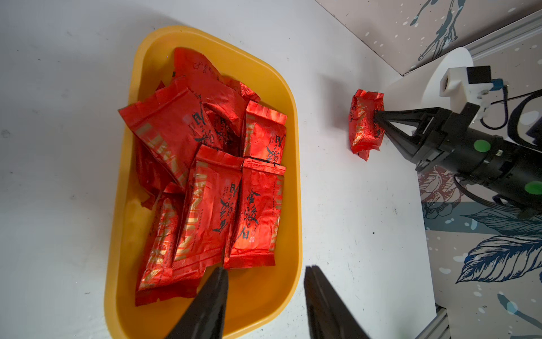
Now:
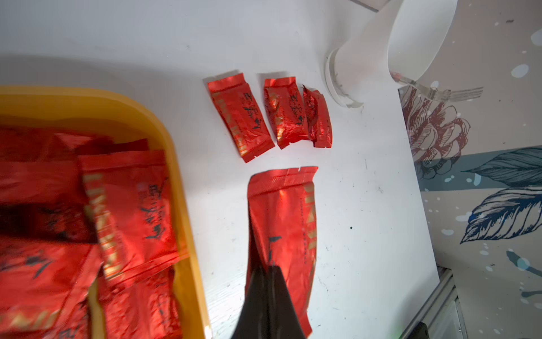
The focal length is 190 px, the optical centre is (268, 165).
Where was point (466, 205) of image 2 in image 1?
[463, 247]
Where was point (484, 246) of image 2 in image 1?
[477, 287]
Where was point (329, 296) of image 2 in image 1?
[354, 283]
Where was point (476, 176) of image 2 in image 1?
[473, 221]
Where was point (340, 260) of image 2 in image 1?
[363, 256]
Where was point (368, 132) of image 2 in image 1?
[390, 161]
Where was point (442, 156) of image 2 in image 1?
[444, 200]
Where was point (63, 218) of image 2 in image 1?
[223, 138]
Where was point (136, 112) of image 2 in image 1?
[281, 85]
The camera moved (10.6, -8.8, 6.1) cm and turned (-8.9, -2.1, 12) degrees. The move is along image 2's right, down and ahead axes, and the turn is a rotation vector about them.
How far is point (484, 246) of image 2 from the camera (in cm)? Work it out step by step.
Match in image 1: (477, 287)
Lens distortion: small, but non-square pixels can throw off triangulation
Estimated depth ≈ 48.9 cm
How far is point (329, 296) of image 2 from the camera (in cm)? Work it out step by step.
Match in image 1: (354, 283)
Lens distortion: small, but non-square pixels can throw off triangulation
Estimated depth ≈ 30.7 cm
